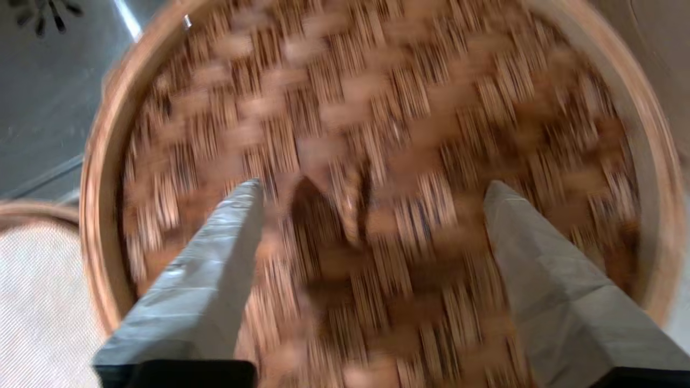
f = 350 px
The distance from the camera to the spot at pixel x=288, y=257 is 0.16 m.
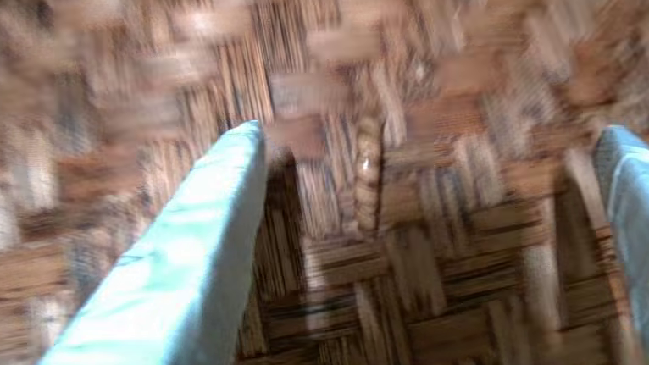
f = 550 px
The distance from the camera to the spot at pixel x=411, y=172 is 0.17 m.
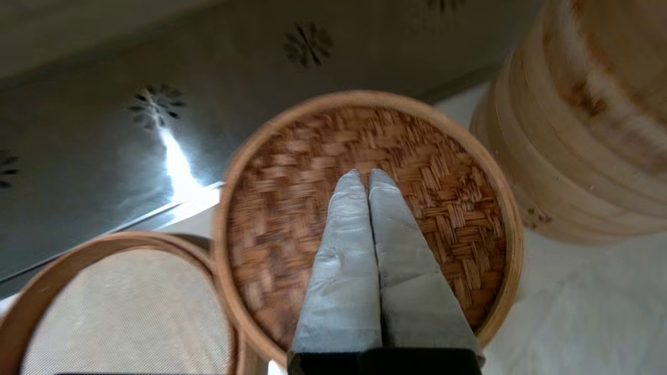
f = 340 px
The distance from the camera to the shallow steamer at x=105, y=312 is 0.40 m.
